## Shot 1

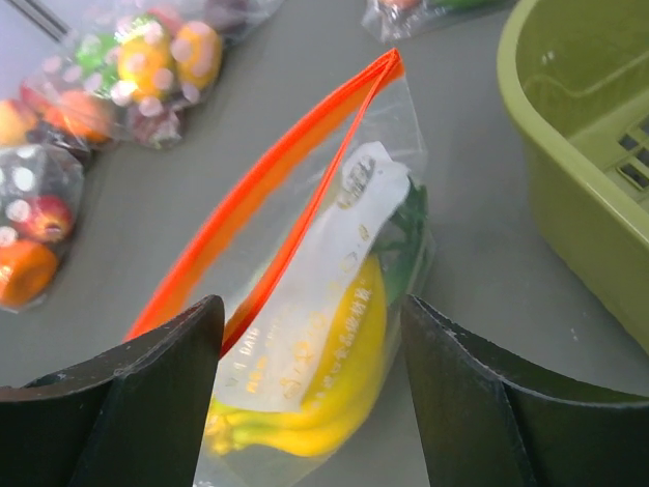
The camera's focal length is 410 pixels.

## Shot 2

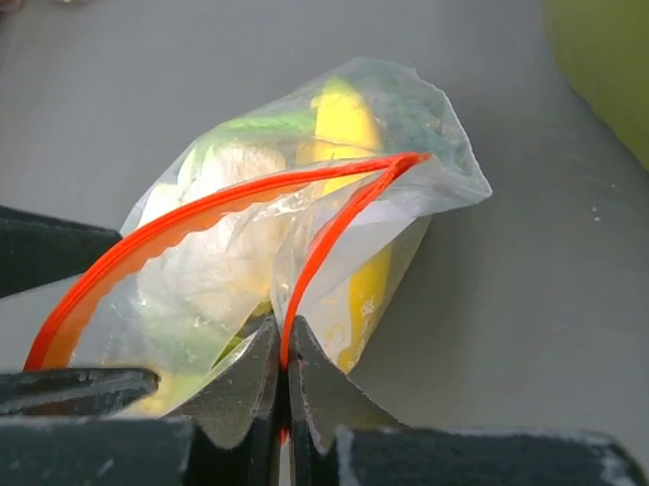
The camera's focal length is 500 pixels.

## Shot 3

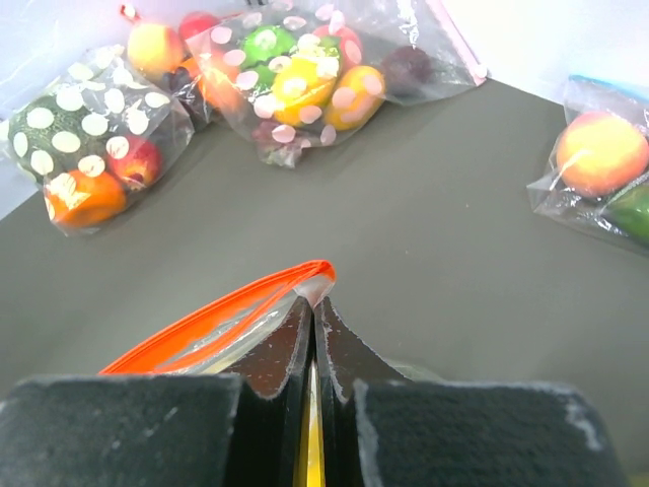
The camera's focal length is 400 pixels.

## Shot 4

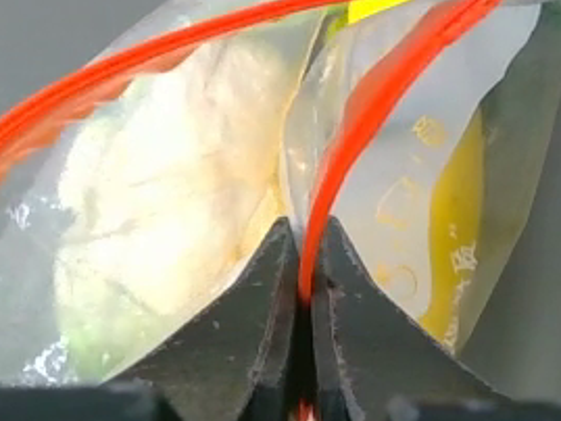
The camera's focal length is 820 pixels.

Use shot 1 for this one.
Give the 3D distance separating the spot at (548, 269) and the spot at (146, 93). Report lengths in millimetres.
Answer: 456
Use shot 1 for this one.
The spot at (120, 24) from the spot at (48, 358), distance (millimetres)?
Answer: 413
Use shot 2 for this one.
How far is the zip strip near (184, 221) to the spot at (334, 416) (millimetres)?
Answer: 107
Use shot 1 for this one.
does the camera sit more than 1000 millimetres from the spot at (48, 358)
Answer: No
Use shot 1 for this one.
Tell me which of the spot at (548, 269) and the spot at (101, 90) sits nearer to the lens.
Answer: spot at (548, 269)
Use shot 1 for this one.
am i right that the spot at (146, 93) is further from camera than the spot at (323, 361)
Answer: Yes
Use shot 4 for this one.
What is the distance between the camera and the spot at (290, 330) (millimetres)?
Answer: 98
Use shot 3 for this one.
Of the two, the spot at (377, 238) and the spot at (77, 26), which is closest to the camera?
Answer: spot at (377, 238)
